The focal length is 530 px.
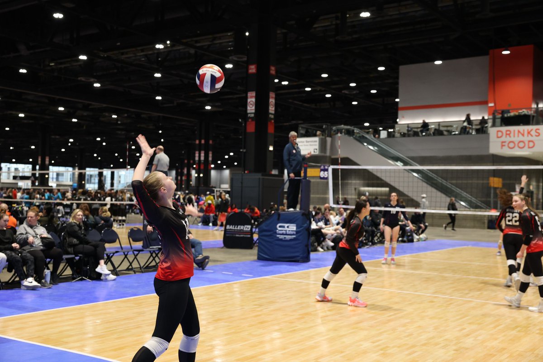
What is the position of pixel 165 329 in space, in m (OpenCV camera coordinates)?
(-0.67, 0.94, 3.37)

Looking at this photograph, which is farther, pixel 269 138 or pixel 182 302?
pixel 269 138

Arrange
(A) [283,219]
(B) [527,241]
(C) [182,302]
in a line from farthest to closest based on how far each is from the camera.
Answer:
1. (A) [283,219]
2. (B) [527,241]
3. (C) [182,302]

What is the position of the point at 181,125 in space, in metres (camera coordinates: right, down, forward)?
(-6.98, -4.29, 41.16)

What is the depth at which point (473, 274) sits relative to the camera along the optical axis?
11.4 meters

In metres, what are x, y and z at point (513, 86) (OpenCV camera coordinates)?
(10.63, -4.17, 23.39)

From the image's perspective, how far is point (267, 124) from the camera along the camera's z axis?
16156mm

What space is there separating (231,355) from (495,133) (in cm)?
2033

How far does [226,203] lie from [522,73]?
14382 mm

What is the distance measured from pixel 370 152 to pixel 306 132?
11.9 ft

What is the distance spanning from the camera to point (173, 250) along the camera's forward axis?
11.7 ft

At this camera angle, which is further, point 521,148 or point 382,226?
point 521,148

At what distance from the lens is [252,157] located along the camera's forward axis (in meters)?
16.3

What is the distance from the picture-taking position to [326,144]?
28266 mm

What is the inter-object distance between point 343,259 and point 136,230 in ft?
16.5

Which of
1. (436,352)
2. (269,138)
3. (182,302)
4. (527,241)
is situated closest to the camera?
(182,302)

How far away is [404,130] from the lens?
26.4m

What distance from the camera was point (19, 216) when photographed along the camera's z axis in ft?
62.2

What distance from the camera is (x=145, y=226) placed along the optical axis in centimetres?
1198

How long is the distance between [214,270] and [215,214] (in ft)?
48.9

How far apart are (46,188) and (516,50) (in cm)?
2308

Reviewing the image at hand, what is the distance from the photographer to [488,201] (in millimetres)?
24516

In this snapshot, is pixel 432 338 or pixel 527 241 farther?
pixel 527 241
